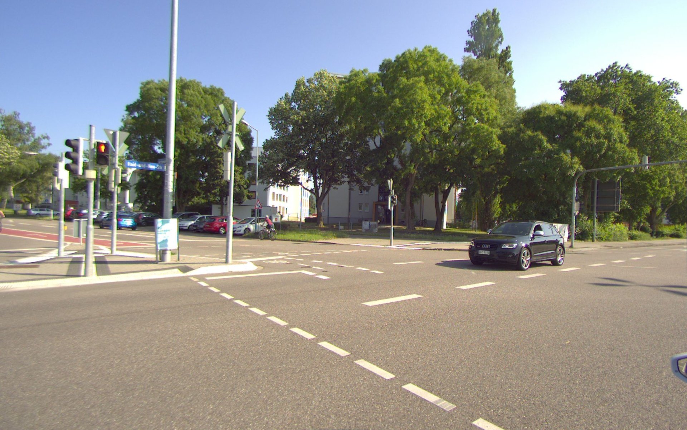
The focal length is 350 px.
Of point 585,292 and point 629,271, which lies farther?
point 629,271

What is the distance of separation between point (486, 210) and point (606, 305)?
157ft

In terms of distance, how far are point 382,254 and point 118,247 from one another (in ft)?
37.5

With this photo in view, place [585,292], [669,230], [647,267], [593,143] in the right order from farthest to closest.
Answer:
1. [669,230]
2. [593,143]
3. [647,267]
4. [585,292]

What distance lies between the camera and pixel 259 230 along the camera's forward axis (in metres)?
25.4

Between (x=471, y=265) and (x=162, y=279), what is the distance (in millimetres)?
9394

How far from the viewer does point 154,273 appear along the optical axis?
8.65 m

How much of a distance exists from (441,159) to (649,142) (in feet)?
57.1

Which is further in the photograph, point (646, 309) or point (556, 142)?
point (556, 142)

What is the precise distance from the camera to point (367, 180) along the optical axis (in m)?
46.1

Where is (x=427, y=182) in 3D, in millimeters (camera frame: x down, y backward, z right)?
(-3413, -35260, 8081)

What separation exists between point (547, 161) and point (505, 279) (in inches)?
834

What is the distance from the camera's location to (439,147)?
3258 centimetres

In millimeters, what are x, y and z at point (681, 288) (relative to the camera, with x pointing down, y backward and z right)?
(1647, -8512, 8110)

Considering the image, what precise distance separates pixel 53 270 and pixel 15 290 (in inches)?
95.0

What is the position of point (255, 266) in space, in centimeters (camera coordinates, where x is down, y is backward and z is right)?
(138, -1026, -264)

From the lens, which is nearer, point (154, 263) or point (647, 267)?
point (154, 263)

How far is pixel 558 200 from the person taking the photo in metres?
31.4

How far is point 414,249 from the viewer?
1832 centimetres

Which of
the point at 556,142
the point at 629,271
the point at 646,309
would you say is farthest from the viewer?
the point at 556,142

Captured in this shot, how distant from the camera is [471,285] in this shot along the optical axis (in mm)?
8424

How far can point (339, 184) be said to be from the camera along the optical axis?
56.6 m

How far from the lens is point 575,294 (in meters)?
7.62
